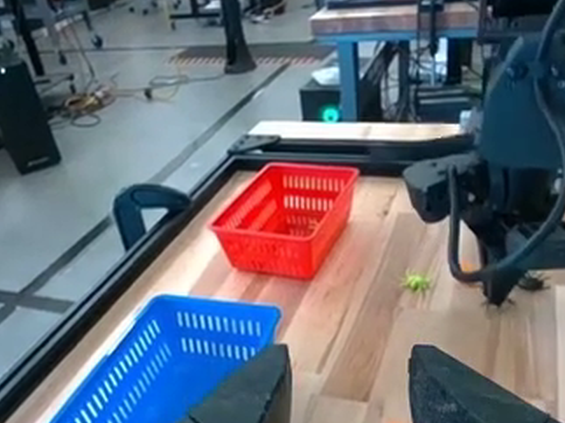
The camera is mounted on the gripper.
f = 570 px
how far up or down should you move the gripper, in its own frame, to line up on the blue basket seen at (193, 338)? 15.6 centimetres down
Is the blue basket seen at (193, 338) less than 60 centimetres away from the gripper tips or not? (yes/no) yes
